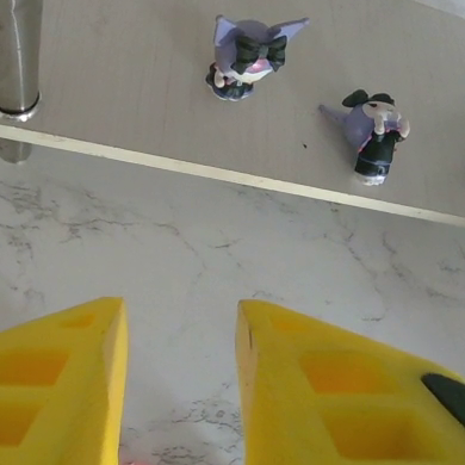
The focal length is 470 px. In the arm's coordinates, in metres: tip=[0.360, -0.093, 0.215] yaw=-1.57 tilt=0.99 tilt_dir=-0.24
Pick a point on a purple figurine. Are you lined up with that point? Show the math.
Purple figurine: at (373, 125)
Spot straight below the gripper: (69, 365)
Error right in the image ≈ 0.159 m
Error up in the image ≈ 0.138 m
Image right, in the arm's axes = (cos(yaw), sin(yaw)) = (cos(-1.57), sin(-1.57)) = (0.001, -1.000)
Image up, in the arm's axes = (-sin(yaw), cos(yaw)) = (1.000, 0.001)
Move = error right × image right + error up × image up = 0.159 × (0.001, -1.000) + 0.138 × (1.000, 0.001) = (0.138, -0.159) m
Target = tip + move = (0.360, -0.093) + (0.138, -0.159) = (0.498, -0.252) m
Distance to move = √(0.138² + (-0.159)²) = 0.211 m
Lined up (within 0.02 m)? 0.211 ≥ 0.02, so no
